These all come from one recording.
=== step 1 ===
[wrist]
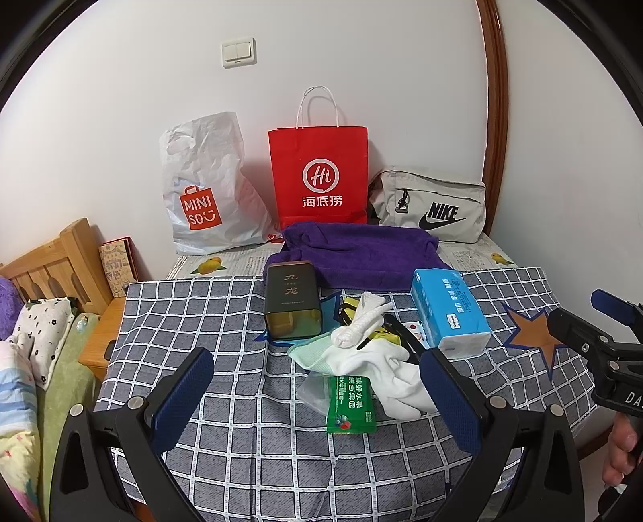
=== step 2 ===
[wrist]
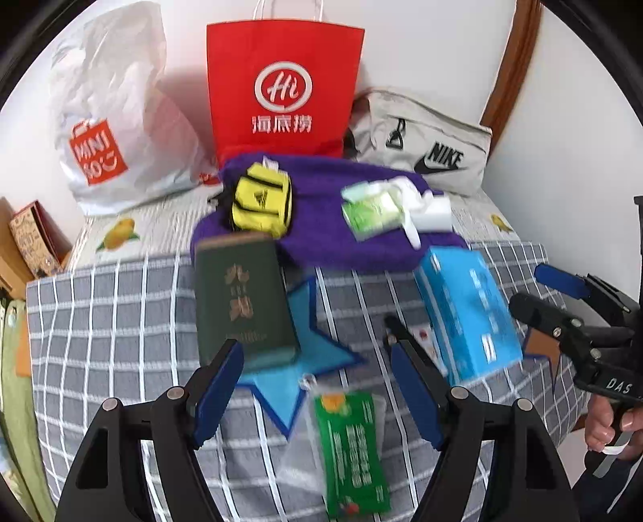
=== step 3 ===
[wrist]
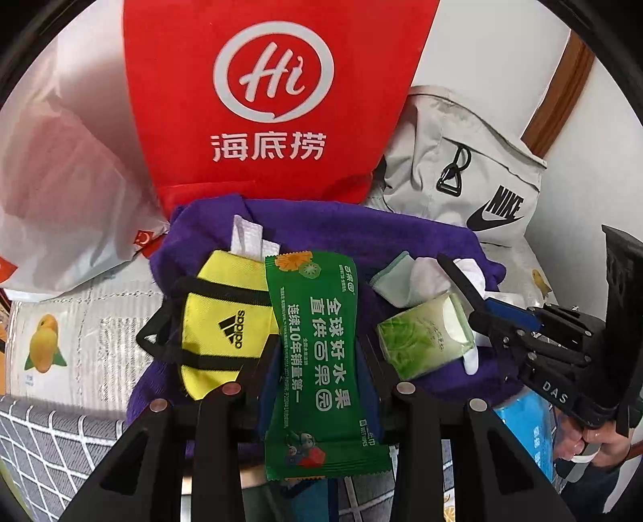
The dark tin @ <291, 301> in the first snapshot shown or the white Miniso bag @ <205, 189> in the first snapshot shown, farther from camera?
white Miniso bag
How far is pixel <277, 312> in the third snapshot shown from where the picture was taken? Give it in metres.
0.124
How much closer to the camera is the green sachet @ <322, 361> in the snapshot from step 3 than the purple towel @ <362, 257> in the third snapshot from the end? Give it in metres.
0.416
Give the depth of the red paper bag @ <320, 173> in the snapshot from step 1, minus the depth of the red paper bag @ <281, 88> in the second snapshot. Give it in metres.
0.258
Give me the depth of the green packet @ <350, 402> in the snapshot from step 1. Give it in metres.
0.269
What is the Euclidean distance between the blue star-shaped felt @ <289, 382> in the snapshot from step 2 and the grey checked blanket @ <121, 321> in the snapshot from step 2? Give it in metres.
0.204
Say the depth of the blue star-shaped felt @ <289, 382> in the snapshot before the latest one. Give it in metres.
0.219
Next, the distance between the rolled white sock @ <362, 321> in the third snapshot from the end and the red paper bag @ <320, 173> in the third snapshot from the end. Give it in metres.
0.401
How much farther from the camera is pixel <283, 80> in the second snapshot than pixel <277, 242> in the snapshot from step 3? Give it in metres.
0.048
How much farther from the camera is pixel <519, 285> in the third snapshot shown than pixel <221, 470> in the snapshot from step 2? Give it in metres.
0.150
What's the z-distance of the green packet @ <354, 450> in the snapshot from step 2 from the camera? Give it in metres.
0.178
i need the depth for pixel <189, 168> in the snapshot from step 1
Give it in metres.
0.425
